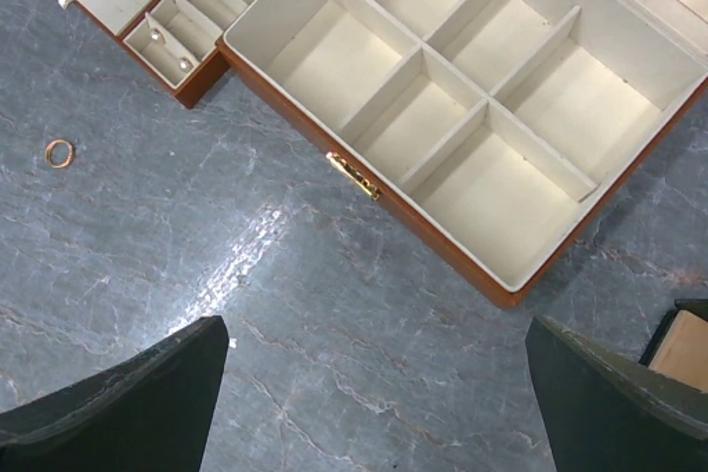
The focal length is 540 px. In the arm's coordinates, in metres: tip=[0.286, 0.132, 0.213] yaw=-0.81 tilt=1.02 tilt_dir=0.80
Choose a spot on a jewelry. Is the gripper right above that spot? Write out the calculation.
Jewelry: at (54, 144)
Where the gripper would land: (397, 337)
Gap right in the image ~ -0.240 m
Gap up in the image ~ 0.136 m
Image right, in the arm's axes = (cos(yaw), sin(yaw)) = (cos(-0.81), sin(-0.81)) = (0.689, -0.724)
Image up, in the arm's axes = (-sin(yaw), cos(yaw)) = (0.724, 0.689)
Move = gap right * image right + gap up * image up = -0.240 * (0.689, -0.724) + 0.136 * (0.724, 0.689) = (-0.067, 0.267) m
Goal = tip + move = (0.286, 0.132) + (-0.067, 0.267) = (0.219, 0.399) m
Length of the move = sqrt((-0.067)**2 + 0.267**2) = 0.275 m
Lined up (within 0.02 m)? 0.275 >= 0.02, so no
